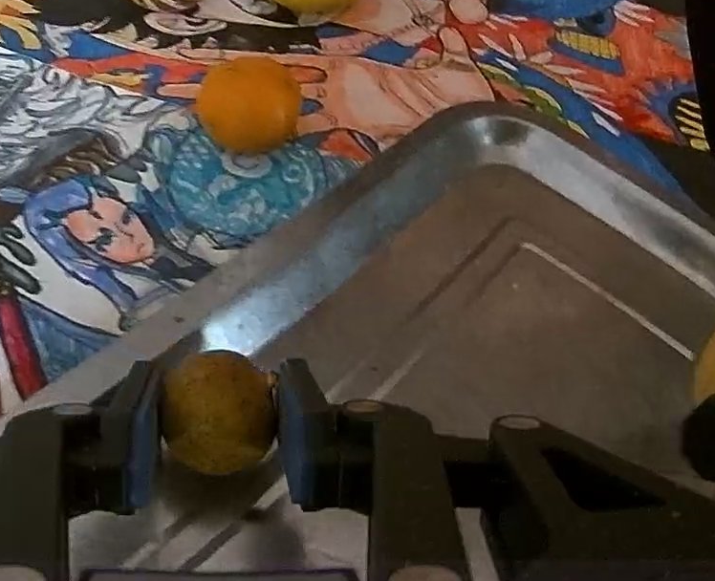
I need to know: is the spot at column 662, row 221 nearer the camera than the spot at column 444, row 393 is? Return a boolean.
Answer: false
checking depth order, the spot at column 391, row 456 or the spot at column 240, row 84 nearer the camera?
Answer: the spot at column 391, row 456
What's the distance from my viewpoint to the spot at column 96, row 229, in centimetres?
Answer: 21.0 centimetres
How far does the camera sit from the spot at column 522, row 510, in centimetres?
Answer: 8.3 centimetres
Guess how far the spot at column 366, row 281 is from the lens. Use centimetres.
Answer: 21.7 centimetres
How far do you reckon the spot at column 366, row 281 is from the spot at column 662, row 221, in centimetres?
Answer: 11.6 centimetres
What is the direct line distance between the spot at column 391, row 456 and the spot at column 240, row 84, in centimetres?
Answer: 17.2 centimetres
